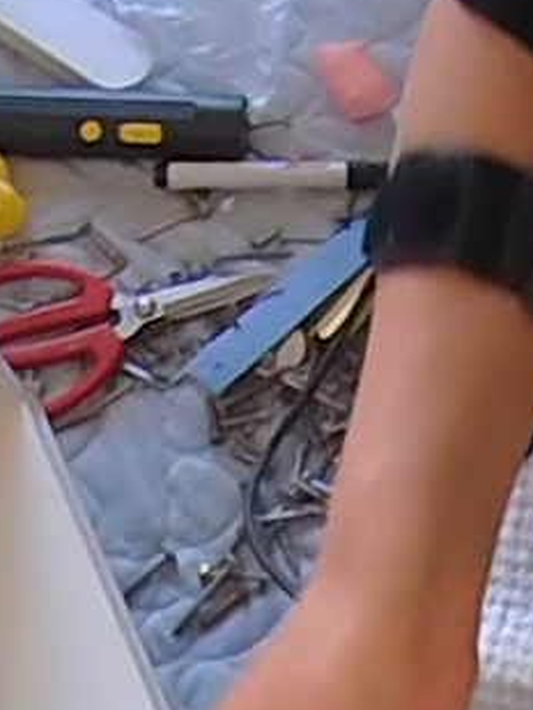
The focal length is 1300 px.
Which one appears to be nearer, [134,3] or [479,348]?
[479,348]

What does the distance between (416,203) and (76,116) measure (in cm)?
33.9

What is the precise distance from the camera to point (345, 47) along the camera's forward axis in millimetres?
673

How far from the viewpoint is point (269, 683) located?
0.33 metres

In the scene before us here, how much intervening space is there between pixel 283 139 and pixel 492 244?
0.33 m

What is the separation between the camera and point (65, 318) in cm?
63.3

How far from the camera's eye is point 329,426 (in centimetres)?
60.5

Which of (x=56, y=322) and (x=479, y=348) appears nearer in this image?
(x=479, y=348)

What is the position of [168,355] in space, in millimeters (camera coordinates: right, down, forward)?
(-47, -1, 627)

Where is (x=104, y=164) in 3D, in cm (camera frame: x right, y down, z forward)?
(-8.4, -9.9, 66.8)

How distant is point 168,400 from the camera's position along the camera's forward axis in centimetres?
61.8

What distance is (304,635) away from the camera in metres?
0.33

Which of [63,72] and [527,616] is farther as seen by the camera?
[63,72]

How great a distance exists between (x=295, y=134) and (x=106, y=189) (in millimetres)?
104

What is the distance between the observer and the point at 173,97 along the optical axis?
2.182 ft

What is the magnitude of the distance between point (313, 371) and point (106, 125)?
0.547 ft

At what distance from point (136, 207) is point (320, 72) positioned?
0.12m

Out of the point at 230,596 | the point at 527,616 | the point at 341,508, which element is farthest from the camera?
the point at 230,596

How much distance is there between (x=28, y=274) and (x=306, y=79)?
181 millimetres

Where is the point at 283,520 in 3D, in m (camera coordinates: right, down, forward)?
(0.008, 0.072, 0.589)

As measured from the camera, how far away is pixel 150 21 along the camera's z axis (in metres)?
0.69

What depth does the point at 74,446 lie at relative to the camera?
0.61 metres

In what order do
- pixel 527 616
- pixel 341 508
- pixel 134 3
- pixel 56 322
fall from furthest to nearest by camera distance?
pixel 134 3 > pixel 56 322 > pixel 527 616 > pixel 341 508
